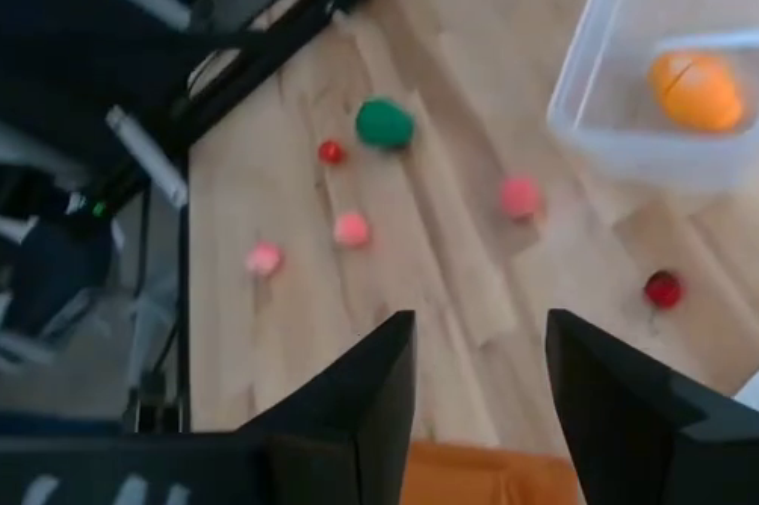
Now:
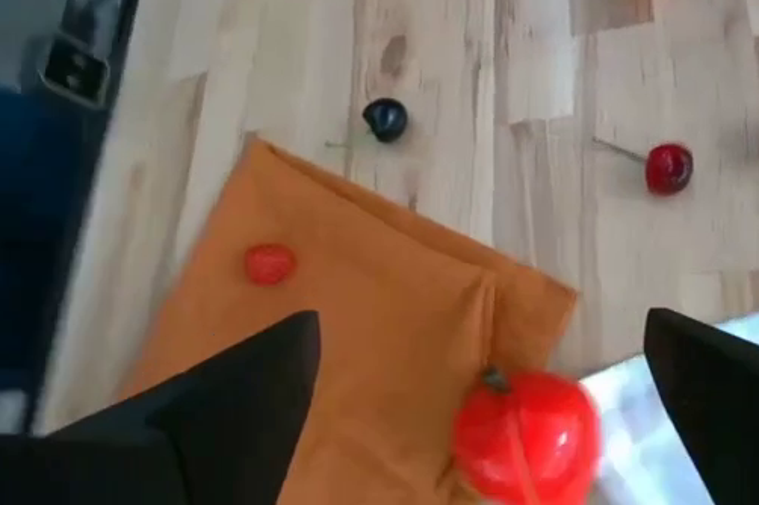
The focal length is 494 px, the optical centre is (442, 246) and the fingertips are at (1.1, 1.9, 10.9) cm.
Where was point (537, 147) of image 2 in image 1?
[502, 355]
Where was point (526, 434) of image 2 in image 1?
out of view
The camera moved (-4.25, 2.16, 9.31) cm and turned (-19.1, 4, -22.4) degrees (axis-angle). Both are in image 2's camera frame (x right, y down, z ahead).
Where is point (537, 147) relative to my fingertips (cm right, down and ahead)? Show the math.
Same point in image 1: (502, 355)
Lens distortion: small
Corrected for the turn = (502, 355) rotated by (19.1, -4, 22.4) degrees = (454, 200)
Disparity in x = 454 - 537 = -83 px
Pixels from centre = 454 - 442 = 12 px
Depth = (focal length · move right - pixels from centre · move ahead) / disparity = (494 · (-4.25) - 12 · 9.31) / (-83) = (-2099.5 - 111.72) / (-83) = -2211.22 / (-83) = 26.6 cm
Right of the camera = (x - centre x) · depth / focal length = (537 - 442) · 26.6 / 494 = 5.1 cm
Down from the camera = (y - centre y) · depth / focal length = (147 - 246) · 26.6 / 494 = -5.3 cm
Offset = (right, down, depth) - fingertips = (5.1, -5.3, 26.6) - (1.1, 1.9, 10.9) = (4.0, -7.2, 15.7) cm
Is that point where the fingertips would close? no
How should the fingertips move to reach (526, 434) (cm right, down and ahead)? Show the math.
Same point in image 1: out of view, so can't triangulate
Estimated depth ≈ 18.2 cm
Right of the camera = (x - centre x) · depth / focal length = (526 - 442) · 18.2 / 494 = 3.1 cm
Down from the camera = (y - centre y) · depth / focal length = (434 - 246) · 18.2 / 494 = 6.9 cm
Offset = (right, down, depth) - fingertips = (3.1, 6.9, 18.2) - (1.1, 1.9, 10.9) = (2.0, 5.0, 7.3) cm
Is that point where the fingertips would close? no
